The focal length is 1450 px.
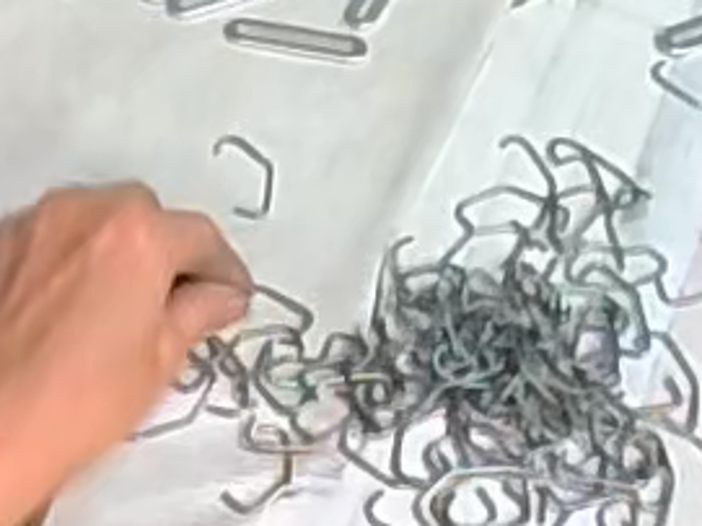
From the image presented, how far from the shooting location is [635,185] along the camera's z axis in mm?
588

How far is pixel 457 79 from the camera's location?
60.4 cm

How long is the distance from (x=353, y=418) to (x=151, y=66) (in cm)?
17.4

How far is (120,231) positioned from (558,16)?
0.296 m

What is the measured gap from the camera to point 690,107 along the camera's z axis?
2.027 feet

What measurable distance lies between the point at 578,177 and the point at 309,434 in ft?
0.523

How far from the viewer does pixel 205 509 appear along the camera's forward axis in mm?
489

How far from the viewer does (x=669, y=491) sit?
1.702ft

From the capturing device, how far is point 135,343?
0.397 m

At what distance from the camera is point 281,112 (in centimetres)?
58.4

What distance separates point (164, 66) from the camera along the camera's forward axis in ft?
1.930

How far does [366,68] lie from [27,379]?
26.9 centimetres

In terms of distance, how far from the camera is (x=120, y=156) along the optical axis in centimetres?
56.0

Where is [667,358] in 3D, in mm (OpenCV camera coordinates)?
(114, 34, 548)

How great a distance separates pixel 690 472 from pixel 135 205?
0.230m

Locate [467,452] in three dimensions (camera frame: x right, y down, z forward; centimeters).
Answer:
(4.0, 6.5, 51.4)

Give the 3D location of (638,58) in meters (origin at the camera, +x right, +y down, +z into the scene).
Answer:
(0.121, -0.087, 0.627)

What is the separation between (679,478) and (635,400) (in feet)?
0.101
